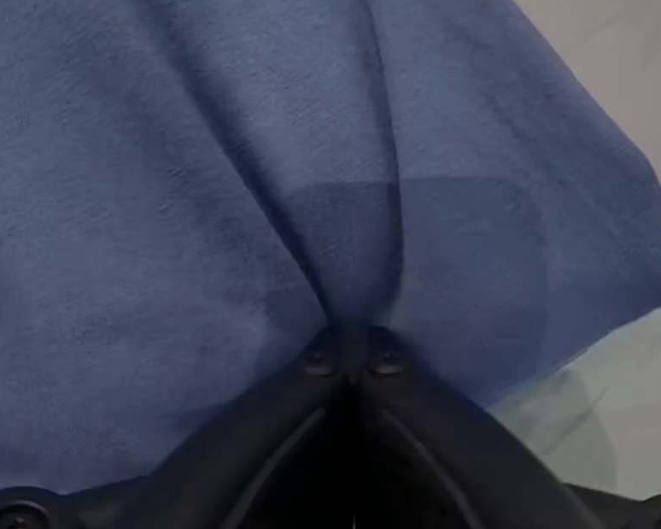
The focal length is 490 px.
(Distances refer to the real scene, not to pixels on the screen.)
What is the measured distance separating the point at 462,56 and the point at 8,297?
12.6cm

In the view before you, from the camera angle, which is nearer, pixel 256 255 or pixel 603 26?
pixel 256 255

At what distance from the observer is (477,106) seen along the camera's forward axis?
0.352 ft

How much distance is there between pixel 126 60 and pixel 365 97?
59mm

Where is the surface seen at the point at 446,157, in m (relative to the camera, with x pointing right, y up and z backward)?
(0.027, 0.024, -0.108)

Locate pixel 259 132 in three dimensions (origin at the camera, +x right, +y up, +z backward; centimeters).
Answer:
(-1.7, 3.0, -10.7)

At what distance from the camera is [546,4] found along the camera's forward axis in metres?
0.140

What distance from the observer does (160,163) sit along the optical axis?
0.345 ft

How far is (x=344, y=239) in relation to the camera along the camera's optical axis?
0.360 feet

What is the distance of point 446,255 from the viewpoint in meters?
0.110

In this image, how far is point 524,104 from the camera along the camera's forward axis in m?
0.107

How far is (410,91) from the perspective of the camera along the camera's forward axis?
0.107 m

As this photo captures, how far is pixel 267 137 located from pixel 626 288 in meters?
0.097

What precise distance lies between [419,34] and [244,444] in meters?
0.097

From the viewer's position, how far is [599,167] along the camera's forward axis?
0.107m

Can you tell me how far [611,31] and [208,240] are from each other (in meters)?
0.150

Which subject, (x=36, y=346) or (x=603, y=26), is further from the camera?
(x=603, y=26)

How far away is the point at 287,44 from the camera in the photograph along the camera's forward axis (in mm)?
105

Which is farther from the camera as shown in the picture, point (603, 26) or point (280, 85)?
point (603, 26)

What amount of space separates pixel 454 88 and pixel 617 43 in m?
0.084

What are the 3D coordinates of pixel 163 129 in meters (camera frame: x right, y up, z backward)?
(-0.039, 0.029, -0.105)
